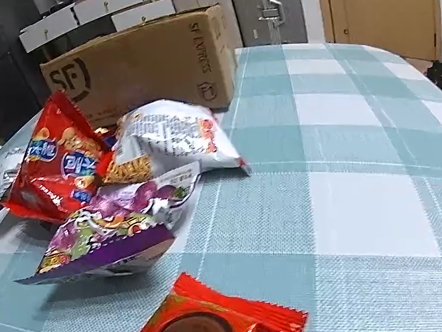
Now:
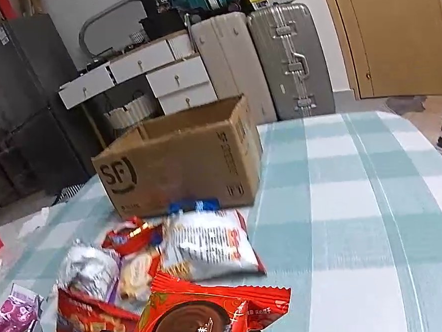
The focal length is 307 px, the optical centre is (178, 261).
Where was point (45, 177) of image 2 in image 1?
[4, 125]
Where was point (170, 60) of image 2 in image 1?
[138, 1]
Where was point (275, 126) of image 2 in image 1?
[250, 50]
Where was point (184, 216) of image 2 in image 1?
[143, 107]
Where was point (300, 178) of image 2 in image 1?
[282, 88]
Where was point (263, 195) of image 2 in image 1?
[239, 102]
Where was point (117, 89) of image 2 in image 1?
[80, 31]
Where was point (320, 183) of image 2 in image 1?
[306, 93]
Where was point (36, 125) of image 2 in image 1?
out of view
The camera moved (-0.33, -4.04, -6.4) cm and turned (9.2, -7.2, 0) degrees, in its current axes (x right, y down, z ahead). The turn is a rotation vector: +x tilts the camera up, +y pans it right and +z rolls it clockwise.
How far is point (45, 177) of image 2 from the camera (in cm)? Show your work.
In image 1: (4, 125)
Lens distortion: too large to triangulate
Estimated depth ~ 252.9 cm
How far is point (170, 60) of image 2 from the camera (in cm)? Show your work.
In image 1: (138, 1)
Lens distortion: too large to triangulate
Estimated depth ~ 161.7 cm
